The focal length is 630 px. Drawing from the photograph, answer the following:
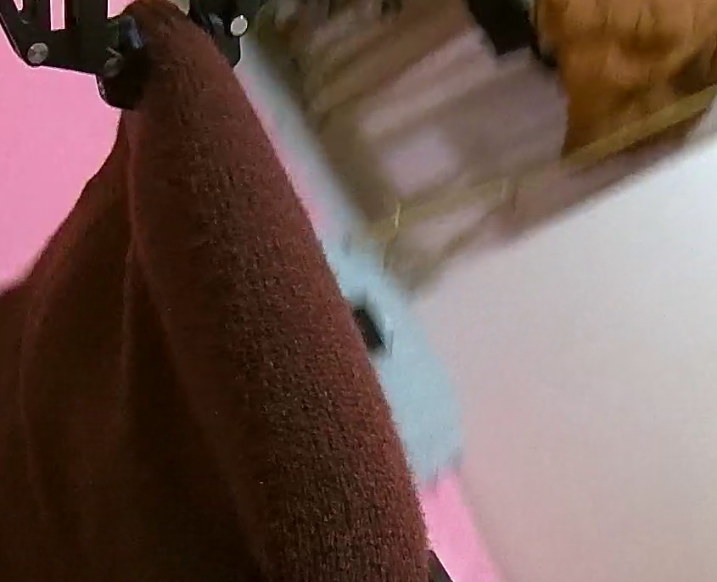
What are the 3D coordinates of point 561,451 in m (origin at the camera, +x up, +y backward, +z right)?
(-0.355, -1.359, 0.465)

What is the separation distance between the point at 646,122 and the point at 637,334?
24.37 inches

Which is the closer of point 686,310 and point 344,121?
point 686,310

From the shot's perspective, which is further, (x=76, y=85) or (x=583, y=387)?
(x=583, y=387)

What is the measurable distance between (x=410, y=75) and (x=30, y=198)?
77.04 inches

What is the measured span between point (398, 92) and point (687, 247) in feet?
4.167

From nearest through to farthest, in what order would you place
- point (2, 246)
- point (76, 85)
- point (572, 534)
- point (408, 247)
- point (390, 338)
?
point (2, 246), point (76, 85), point (390, 338), point (572, 534), point (408, 247)

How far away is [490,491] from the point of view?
139.1 centimetres

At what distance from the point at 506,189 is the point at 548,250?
25.89 inches

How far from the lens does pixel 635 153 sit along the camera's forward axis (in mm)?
1657

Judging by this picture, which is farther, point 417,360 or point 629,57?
point 629,57

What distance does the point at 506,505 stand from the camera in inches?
54.08

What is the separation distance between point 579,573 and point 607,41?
1.263m

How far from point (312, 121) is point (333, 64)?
9.23 inches

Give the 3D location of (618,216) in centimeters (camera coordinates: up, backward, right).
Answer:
(19.2, -139.8, 60.3)

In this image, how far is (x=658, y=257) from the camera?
4.457 feet

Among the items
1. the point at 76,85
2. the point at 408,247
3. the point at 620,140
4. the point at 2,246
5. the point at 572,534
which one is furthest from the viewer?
the point at 408,247

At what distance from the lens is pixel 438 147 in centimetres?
219.9

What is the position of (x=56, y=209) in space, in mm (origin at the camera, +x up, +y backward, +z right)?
(83, -531, -273)

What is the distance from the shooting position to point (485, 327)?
1456 millimetres

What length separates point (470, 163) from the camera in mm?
2159

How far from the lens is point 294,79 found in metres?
2.255

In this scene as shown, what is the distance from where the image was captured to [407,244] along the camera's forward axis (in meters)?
2.074
